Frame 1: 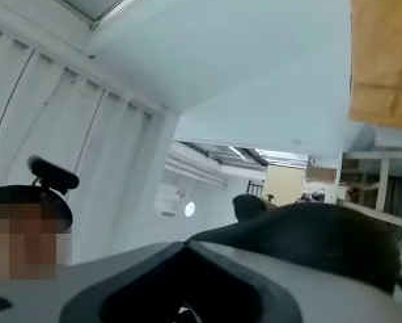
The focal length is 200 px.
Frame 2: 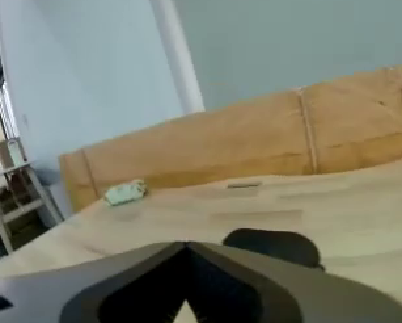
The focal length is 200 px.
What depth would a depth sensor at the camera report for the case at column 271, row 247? about 29 centimeters
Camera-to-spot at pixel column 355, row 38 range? about 55 centimeters
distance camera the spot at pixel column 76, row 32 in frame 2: about 88 centimeters
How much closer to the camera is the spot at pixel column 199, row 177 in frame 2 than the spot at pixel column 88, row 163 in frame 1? 88 centimeters
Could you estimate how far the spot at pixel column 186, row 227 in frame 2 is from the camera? about 50 centimeters
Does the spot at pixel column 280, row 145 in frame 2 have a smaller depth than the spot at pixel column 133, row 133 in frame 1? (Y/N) Y
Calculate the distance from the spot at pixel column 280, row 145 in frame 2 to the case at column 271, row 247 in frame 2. about 41 centimeters
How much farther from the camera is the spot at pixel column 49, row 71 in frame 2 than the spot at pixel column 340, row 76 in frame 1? 23 centimeters
